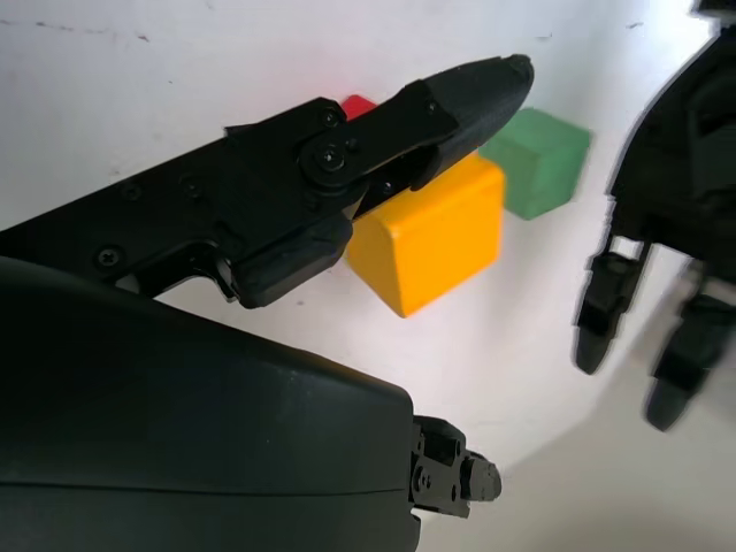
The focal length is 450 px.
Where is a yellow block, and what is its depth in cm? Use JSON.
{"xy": [436, 235], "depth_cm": 14.2}
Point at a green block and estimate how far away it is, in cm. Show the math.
Position in the image: (536, 162)
Edge pixels: (510, 211), (550, 114)
Apparent size = sqrt((550 - 510)^2 + (211 - 114)^2) = 105 px
Physical size: about 6.1 cm
Depth = focal length * physical size / apparent size = 450 * 6.1 / 105 = 26.1 cm
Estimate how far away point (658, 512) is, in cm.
92.3
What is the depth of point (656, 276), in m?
0.603
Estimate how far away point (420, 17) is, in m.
0.210
